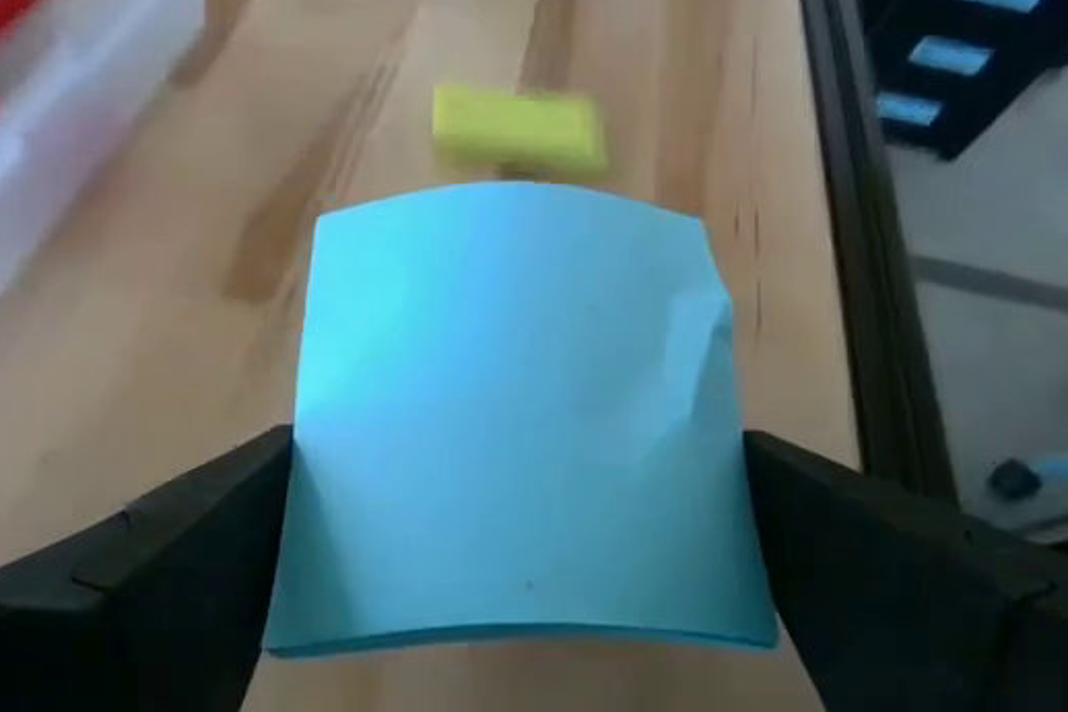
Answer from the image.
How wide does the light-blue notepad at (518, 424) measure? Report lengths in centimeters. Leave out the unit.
6.5
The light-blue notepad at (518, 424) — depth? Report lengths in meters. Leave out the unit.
0.087
